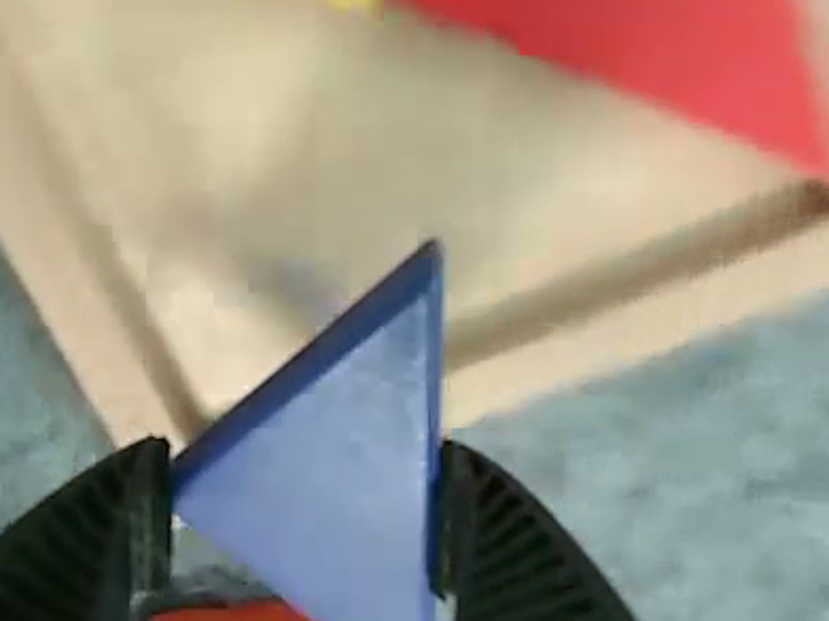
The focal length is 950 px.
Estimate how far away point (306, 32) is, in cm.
13.3
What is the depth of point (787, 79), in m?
0.127
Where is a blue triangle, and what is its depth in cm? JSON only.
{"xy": [312, 482], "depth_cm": 11.3}
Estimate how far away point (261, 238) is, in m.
0.143
